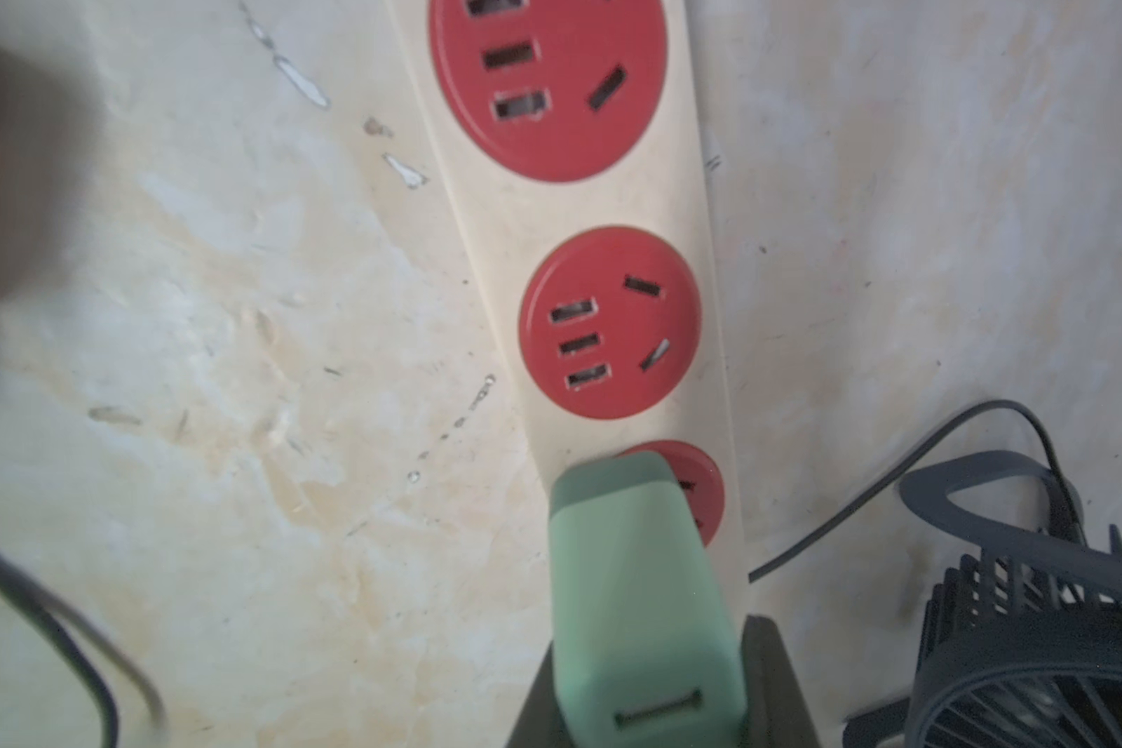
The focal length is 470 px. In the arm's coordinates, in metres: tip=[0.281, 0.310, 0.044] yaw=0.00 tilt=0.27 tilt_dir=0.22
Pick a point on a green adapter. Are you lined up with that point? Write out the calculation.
Green adapter: pixel (637, 591)
Spot straight below the gripper: (584, 505)
Gap right in the image ≈ -0.003 m
Gap up in the image ≈ 0.028 m, ignoring height (the point only appears below the landing spot because of the viewpoint)
Image right, in the arm's axes = (cos(yaw), sin(yaw)) = (cos(0.00), sin(0.00)) = (1.000, 0.000)
Image up, in the arm's axes = (-sin(yaw), cos(yaw)) = (0.000, 1.000)
Move = gap right × image right + gap up × image up = -0.003 × (1.000, 0.000) + 0.028 × (0.000, 1.000) = (-0.003, 0.028) m
New position = tip + move = (0.281, 0.310) + (-0.003, 0.028) = (0.278, 0.338) m
Length of the move = √((-0.003)² + 0.028²) = 0.028 m
Lined up (within 0.02 m)? 0.028 ≥ 0.02, so no
